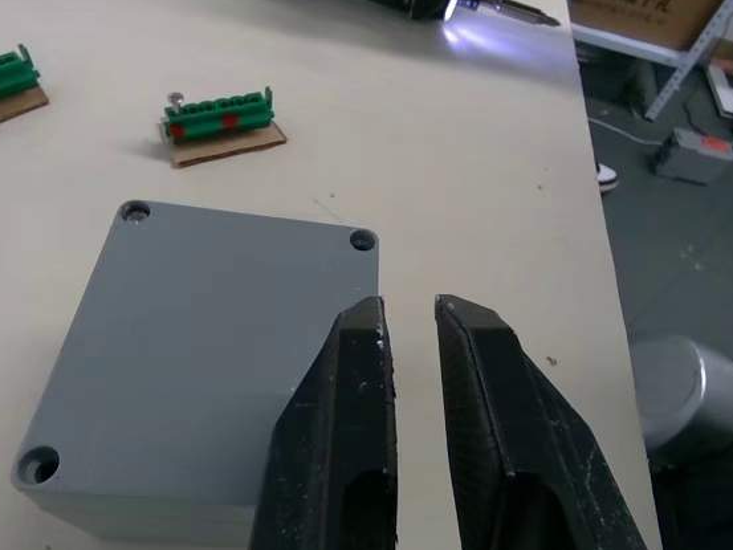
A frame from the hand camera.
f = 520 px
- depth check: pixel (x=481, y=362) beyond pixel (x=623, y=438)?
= no
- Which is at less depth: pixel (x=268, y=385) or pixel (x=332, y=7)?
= pixel (x=268, y=385)
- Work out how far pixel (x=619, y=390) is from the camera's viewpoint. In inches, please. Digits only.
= 8.0
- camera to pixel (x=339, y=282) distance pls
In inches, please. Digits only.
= 5.5
